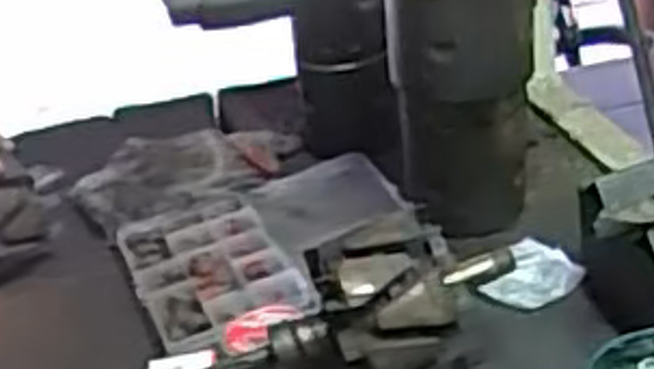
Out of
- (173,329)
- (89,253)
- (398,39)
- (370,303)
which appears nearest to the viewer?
(370,303)

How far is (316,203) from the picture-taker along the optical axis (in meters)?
0.953

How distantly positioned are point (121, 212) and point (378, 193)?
20.0cm

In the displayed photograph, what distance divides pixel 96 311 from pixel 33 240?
82mm

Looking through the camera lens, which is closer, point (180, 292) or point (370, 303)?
point (370, 303)

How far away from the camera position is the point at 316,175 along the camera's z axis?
989 millimetres

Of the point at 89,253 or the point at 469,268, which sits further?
the point at 89,253

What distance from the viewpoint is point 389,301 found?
696 millimetres

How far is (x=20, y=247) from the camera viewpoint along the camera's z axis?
3.082ft

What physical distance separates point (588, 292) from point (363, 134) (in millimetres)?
283

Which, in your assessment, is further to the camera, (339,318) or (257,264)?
(257,264)

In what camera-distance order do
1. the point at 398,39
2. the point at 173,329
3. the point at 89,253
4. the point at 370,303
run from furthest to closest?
the point at 89,253
the point at 173,329
the point at 398,39
the point at 370,303

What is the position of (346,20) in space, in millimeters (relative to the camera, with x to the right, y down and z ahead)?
(17, -137, 1059)

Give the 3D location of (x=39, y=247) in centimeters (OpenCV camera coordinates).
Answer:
(-20.9, 4.6, 95.1)

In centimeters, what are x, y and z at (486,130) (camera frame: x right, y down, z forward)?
(11.1, -3.8, 86.8)

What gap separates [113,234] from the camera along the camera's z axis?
3.210ft

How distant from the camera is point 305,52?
1.096 m

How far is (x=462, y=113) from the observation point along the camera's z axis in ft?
2.801

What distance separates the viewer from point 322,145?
1051 mm

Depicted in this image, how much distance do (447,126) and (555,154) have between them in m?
0.186

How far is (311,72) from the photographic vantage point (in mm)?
1079

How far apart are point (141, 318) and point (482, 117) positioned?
27.0 cm

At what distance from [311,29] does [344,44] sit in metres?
0.031
